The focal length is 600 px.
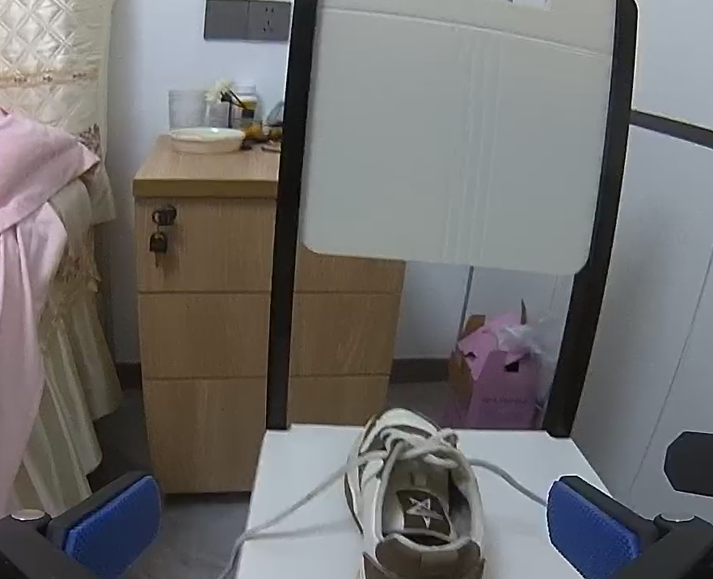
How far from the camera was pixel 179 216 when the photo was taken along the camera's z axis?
0.808 m

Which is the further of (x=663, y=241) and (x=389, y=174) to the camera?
(x=663, y=241)

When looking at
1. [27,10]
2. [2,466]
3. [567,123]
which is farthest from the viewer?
[27,10]

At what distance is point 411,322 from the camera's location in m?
1.476

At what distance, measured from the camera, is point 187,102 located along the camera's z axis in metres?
1.077

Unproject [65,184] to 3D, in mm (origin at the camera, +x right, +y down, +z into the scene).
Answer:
(-457, -172, 870)

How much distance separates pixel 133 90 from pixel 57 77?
185 mm

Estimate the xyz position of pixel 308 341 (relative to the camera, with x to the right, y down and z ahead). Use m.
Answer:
(-0.074, 0.080, 0.926)

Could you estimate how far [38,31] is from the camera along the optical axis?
3.005ft

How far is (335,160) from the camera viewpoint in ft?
1.808

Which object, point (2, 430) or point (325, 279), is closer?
point (2, 430)

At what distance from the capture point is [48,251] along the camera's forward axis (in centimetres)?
71.6

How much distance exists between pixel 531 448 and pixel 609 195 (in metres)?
0.276

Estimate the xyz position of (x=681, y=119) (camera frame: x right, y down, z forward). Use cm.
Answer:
(45.0, -24.4, 73.3)

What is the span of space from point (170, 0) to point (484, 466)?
3.372 feet

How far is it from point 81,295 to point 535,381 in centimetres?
79.3

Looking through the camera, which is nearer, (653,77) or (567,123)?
(567,123)

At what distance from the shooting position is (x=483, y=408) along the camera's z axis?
108.2 centimetres

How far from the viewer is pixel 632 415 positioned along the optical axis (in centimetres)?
84.6

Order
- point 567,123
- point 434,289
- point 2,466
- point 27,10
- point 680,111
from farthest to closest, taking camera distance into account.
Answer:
point 434,289 → point 27,10 → point 680,111 → point 567,123 → point 2,466

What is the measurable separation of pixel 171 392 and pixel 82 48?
2.106ft

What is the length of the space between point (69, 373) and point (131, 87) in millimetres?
619

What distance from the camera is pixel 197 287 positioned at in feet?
2.802
